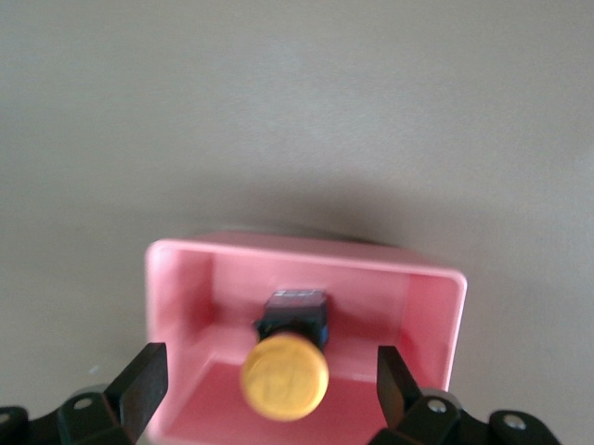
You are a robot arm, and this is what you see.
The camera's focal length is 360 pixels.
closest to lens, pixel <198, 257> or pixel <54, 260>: pixel <198, 257>
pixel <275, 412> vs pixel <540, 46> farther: pixel <540, 46>
